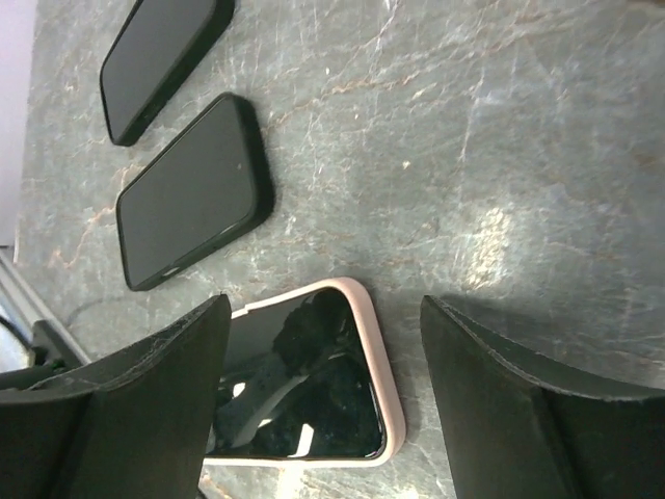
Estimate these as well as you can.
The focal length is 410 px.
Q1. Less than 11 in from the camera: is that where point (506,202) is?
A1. Yes

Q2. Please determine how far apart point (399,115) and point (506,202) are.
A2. 2.2 in

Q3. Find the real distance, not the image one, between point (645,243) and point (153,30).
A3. 11.5 in

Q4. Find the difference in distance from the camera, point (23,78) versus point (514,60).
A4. 14.8 in

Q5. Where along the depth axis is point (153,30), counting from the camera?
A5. 10.4 in

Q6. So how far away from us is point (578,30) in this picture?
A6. 4.8 in

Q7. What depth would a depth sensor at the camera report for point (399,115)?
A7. 6.4 in

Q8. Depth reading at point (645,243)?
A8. 4.4 in

